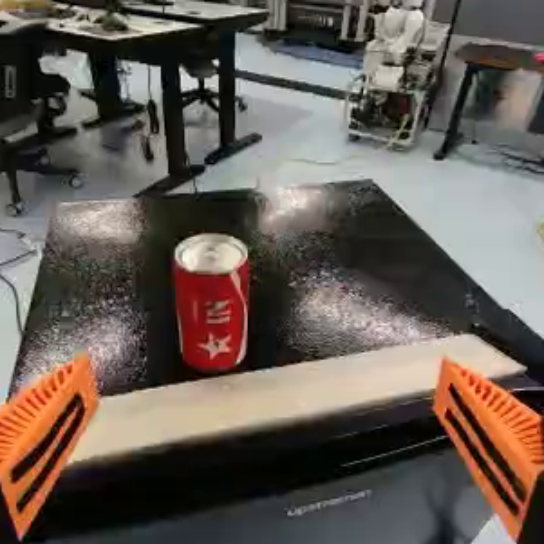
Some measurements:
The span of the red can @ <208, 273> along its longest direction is 115 millimeters.
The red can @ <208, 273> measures 54 millimeters across.
